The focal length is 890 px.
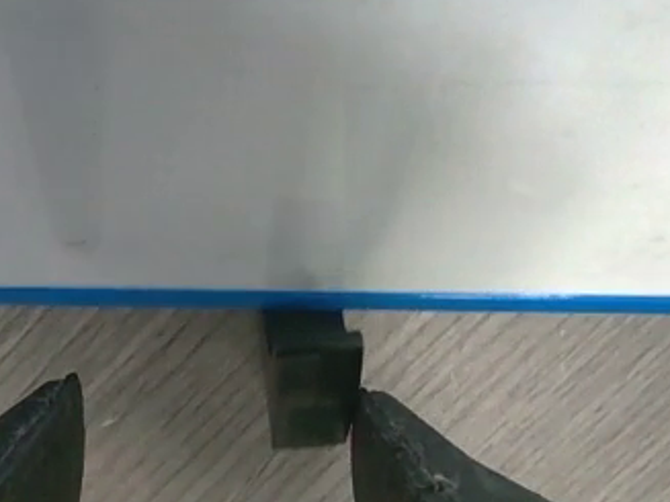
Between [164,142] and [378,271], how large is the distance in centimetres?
3.8

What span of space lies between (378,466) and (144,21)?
0.228ft

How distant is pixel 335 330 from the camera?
14.0 centimetres

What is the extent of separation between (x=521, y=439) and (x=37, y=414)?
0.306 ft

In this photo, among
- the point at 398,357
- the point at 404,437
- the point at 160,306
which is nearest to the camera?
the point at 404,437

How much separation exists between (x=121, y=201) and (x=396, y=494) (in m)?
0.059

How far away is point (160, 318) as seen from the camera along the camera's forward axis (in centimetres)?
15.7

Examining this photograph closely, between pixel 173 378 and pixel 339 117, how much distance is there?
0.196ft

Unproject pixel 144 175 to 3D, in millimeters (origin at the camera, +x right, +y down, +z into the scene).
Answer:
(-29, -11, 131)

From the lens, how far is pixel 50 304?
0.138m

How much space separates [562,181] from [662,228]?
19 millimetres

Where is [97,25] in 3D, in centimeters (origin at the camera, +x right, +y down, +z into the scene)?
(-3.4, -3.2, 12.3)

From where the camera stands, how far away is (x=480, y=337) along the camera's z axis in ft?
0.546

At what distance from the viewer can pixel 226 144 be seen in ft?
0.427

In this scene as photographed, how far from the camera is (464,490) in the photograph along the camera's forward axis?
3.85 inches

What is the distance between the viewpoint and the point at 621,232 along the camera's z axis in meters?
0.144

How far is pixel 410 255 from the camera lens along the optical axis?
140 millimetres

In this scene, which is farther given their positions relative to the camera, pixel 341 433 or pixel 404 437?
pixel 341 433

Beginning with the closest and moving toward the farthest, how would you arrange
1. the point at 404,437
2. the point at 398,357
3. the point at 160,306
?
1. the point at 404,437
2. the point at 160,306
3. the point at 398,357

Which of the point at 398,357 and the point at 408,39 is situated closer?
the point at 408,39

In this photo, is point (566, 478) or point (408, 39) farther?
point (566, 478)

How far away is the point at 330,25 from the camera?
12.6 centimetres

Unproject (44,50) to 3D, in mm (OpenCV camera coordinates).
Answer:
(-42, -29, 124)
